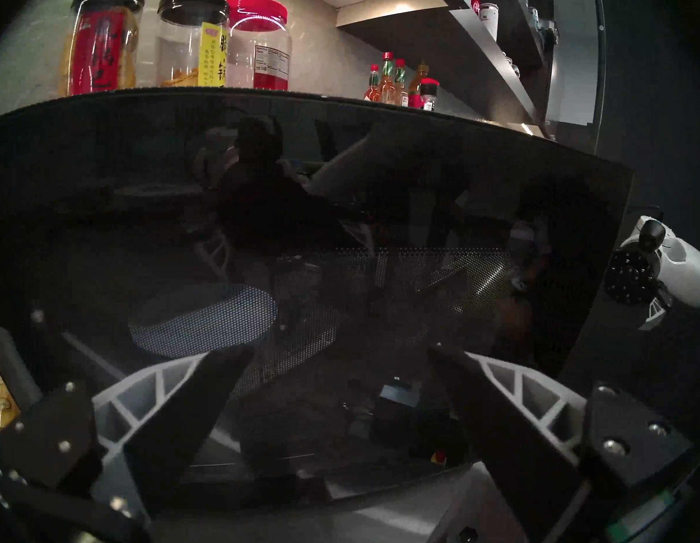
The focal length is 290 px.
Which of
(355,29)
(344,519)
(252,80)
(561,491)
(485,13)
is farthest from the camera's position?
(485,13)

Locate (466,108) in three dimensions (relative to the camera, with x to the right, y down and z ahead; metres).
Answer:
(0.634, -0.883, 1.451)

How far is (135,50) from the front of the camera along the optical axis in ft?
0.839

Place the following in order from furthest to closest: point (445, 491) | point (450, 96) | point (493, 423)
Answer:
point (450, 96) > point (445, 491) > point (493, 423)

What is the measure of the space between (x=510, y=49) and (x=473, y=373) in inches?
77.20

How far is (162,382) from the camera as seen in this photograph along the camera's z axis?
72 mm

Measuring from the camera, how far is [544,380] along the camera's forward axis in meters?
0.070

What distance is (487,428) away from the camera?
0.242 ft

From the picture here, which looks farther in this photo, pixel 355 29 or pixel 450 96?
pixel 450 96

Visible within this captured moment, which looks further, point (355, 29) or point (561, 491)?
point (355, 29)

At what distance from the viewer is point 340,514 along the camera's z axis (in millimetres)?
220

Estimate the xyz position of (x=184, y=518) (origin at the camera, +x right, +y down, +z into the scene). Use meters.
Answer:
(-0.139, 0.209, 0.189)

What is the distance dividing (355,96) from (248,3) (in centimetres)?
47.1

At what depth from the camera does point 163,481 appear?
60 millimetres

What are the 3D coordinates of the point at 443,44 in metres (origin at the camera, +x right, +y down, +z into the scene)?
(0.260, -0.624, 0.698)

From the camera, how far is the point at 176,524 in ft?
0.599

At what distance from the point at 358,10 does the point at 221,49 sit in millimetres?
498

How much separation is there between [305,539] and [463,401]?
0.222 meters

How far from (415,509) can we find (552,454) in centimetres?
25.2

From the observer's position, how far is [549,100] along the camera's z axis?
152.7cm

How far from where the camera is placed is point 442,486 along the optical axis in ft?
0.824

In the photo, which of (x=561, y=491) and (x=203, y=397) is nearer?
(x=561, y=491)

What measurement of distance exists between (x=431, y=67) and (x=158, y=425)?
46.39 inches
